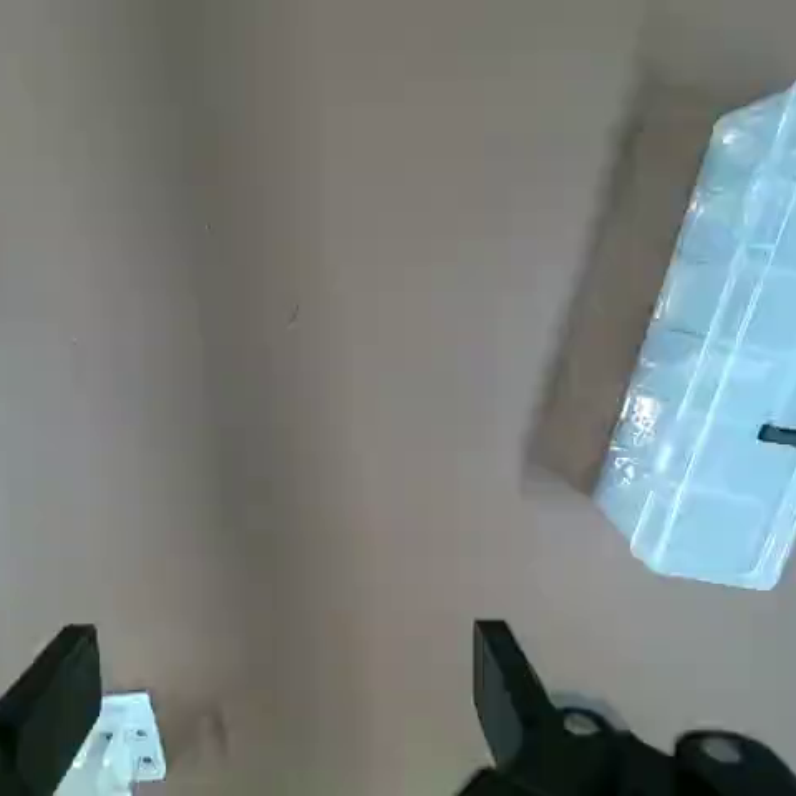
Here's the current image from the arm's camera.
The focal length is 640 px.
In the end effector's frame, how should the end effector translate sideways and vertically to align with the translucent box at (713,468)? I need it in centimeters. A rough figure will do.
30 cm right and 3 cm down.
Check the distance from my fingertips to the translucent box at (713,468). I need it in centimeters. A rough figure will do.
44 cm.
